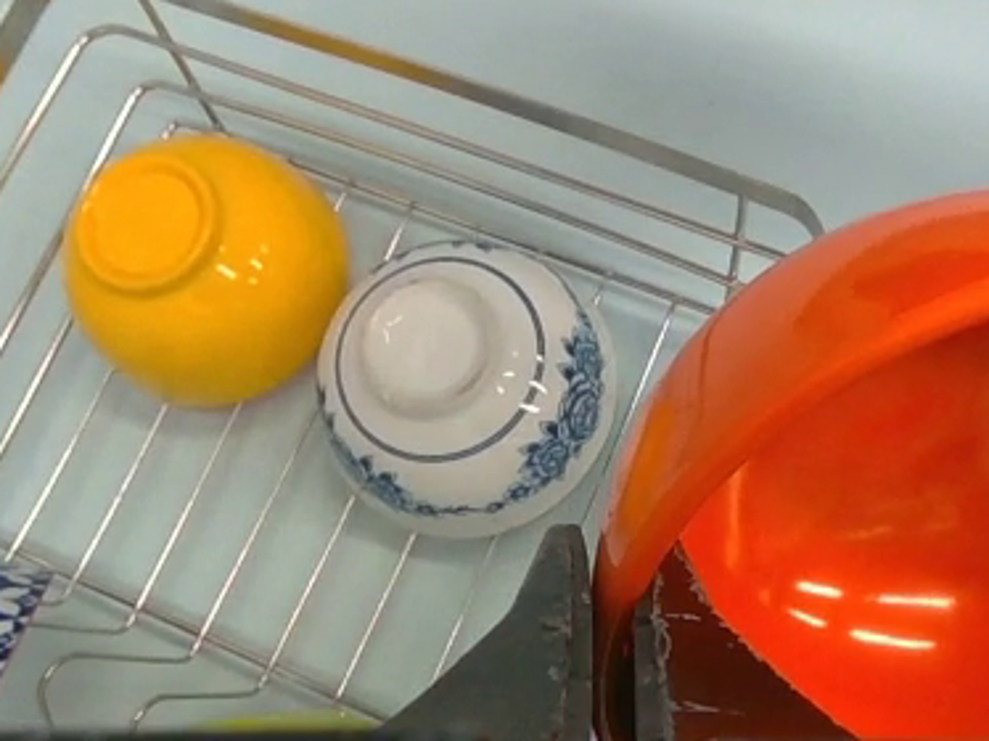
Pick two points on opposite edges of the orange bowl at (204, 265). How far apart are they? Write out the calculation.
Actual span ~ 10.2 cm
Edges: (143, 385), (261, 148)
Span in pixels = sqrt((261 - 143)**2 + (385 - 148)**2) = 265 px
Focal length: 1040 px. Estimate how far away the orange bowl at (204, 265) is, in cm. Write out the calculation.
Depth = focal length * actual span / span in pixels = 1040 * 10.2 / 265 = 40.0 cm
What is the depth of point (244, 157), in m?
0.397
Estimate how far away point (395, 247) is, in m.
0.447
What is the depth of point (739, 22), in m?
0.460
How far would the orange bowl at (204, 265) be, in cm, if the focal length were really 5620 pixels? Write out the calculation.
Depth = focal length * actual span / span in pixels = 5620 * 10.2 / 265 = 216.3 cm
